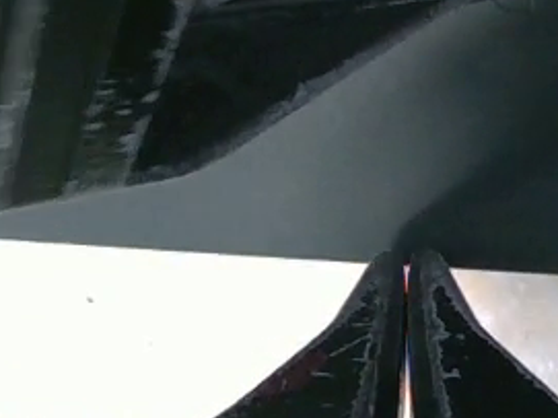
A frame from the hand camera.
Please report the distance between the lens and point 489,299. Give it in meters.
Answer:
0.177 meters, roughly.
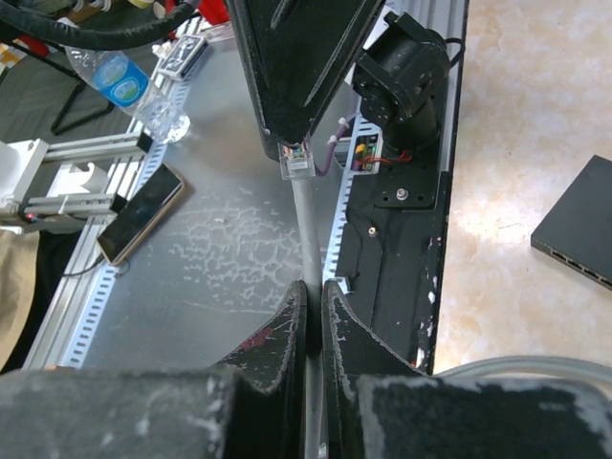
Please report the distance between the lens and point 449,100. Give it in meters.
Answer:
0.496 meters, roughly.
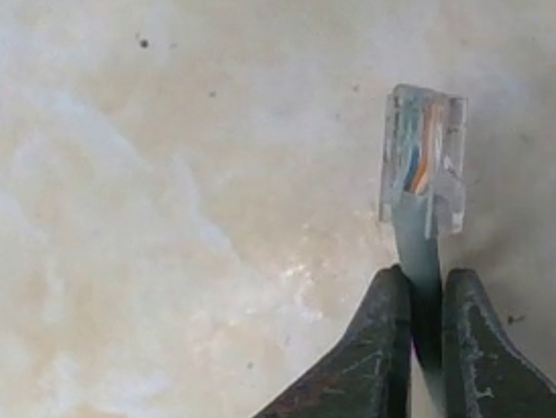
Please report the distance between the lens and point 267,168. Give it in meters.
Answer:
0.162 meters, roughly.
